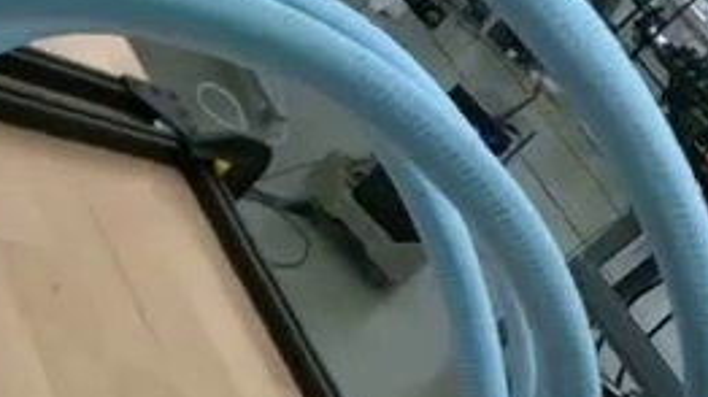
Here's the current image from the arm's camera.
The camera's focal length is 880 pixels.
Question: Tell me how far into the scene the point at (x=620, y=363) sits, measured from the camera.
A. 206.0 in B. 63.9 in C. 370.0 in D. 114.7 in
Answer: D

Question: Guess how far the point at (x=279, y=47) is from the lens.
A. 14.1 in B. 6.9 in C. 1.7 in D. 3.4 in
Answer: D

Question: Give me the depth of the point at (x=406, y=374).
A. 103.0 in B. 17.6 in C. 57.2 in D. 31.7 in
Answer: A

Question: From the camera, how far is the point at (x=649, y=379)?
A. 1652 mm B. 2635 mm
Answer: B

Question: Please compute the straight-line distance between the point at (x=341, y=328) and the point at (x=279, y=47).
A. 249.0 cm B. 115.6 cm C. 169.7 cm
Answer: A

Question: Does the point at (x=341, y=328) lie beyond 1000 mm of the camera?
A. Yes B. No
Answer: A

